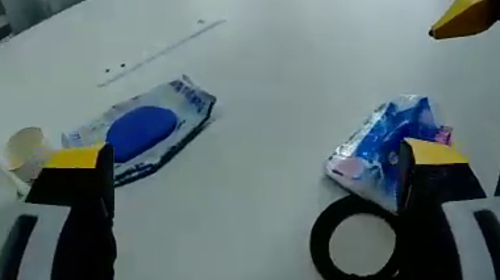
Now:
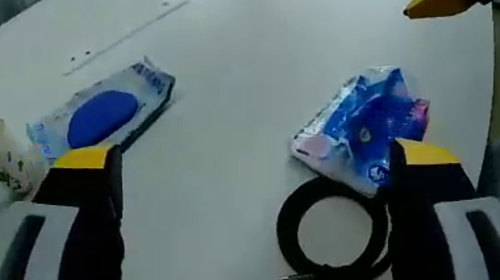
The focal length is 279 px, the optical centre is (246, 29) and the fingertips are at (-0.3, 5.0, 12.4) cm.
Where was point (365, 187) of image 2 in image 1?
[392, 205]
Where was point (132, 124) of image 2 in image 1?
[172, 139]
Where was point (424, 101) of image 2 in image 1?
[447, 128]
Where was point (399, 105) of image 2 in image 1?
[425, 131]
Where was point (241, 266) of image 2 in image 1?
[274, 274]
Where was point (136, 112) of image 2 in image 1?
[175, 128]
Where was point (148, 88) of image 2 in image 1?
[187, 105]
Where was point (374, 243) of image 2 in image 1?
[396, 255]
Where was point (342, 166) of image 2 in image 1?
[373, 186]
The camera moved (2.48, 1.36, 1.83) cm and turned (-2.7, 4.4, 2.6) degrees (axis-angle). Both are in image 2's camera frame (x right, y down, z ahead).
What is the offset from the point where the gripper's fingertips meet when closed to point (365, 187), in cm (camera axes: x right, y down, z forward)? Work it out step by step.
Same point in image 1: (392, 205)
Lens distortion: too large to triangulate
Depth ~ 18.5 cm
Right of the camera ~ 9.6 cm
Down from the camera ~ 12.8 cm
From the fingertips = (right, down, depth) - fingertips = (9.6, 12.8, 18.5) - (-0.3, 5.0, 12.4) = (9.9, 7.8, 6.1) cm
Between the fingers? no
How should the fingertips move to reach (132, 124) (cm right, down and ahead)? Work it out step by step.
Same point in image 1: (172, 139)
Lens distortion: too large to triangulate
Depth ~ 30.6 cm
Right of the camera ~ -13.9 cm
Down from the camera ~ 11.5 cm
From the fingertips = (right, down, depth) - fingertips = (-13.9, 11.5, 30.6) - (-0.3, 5.0, 12.4) = (-13.6, 6.5, 18.2) cm
Between the fingers? no
